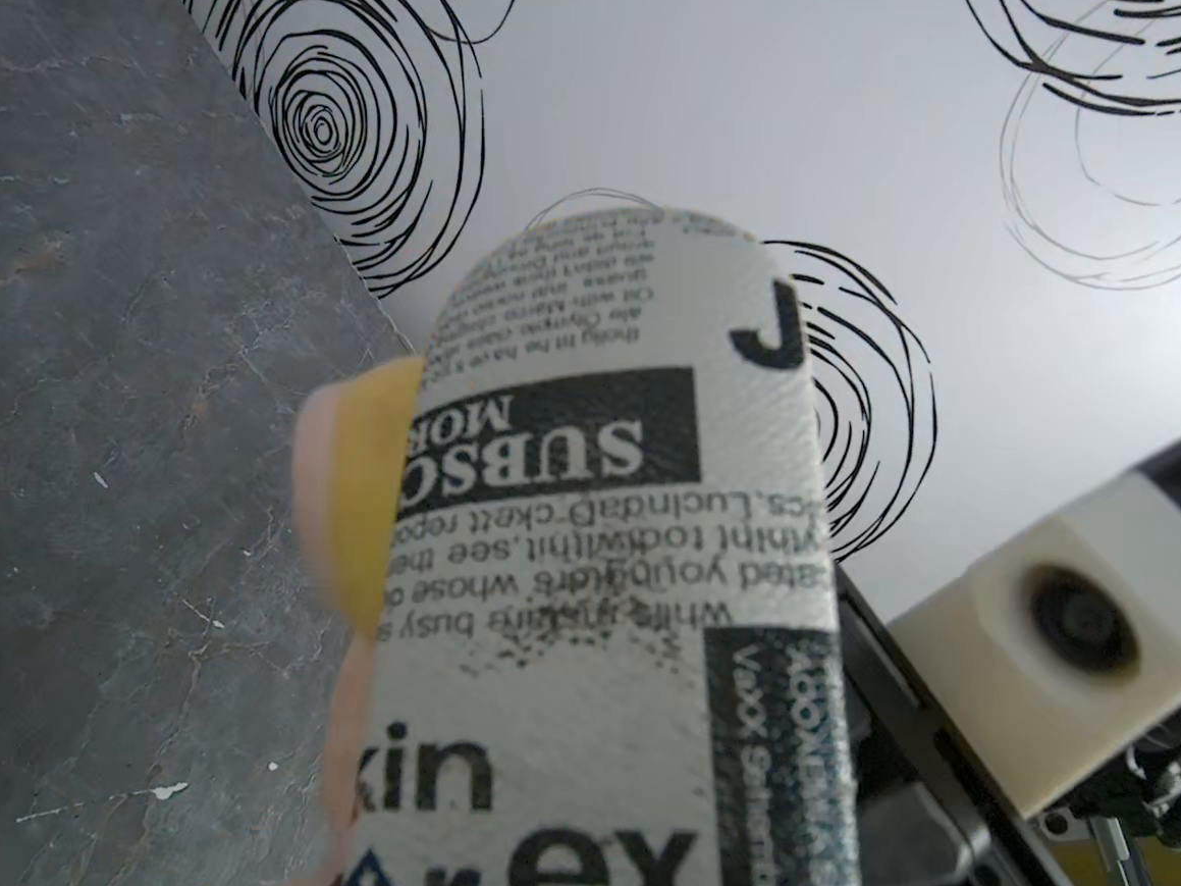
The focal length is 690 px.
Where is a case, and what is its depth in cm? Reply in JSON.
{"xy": [606, 654], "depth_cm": 7.9}
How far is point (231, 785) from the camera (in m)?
0.34
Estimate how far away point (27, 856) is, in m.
0.26
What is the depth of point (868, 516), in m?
0.68
